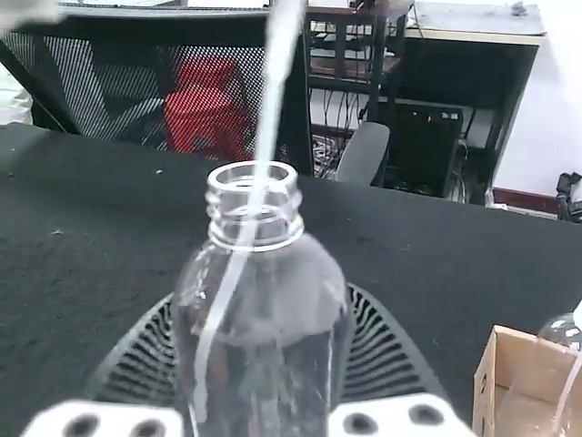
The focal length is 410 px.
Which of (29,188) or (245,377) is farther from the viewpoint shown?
(29,188)

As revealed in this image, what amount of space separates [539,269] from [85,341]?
0.385 metres

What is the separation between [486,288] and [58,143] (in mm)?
586

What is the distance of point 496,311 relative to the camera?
0.330 metres

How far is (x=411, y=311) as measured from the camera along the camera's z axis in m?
0.333

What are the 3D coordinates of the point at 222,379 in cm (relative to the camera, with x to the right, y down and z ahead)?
(-1.8, 4.6, 11.5)

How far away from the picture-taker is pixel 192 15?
0.521 meters

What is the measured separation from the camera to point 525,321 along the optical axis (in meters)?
0.322

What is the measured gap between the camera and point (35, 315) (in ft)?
1.140

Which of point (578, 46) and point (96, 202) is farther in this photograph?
point (578, 46)

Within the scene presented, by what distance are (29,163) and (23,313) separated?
28.8 centimetres

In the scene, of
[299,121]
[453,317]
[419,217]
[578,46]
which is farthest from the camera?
[578,46]

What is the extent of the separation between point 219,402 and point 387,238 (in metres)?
0.313

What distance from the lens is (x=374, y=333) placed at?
119 millimetres

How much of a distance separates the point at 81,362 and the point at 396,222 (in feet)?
1.008

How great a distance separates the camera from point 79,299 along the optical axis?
35.9 centimetres

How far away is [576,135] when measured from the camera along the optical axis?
4.637 feet

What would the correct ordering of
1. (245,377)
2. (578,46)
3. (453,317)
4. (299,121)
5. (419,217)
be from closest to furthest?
(245,377)
(453,317)
(419,217)
(299,121)
(578,46)

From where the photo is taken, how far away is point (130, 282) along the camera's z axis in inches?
14.62

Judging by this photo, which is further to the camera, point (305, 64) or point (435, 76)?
point (435, 76)

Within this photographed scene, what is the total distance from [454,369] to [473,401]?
0.078 feet

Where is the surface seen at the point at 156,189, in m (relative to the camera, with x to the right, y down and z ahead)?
(-0.155, -0.028, 0.490)

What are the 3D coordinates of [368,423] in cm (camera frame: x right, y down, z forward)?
(1.8, 4.7, 9.3)
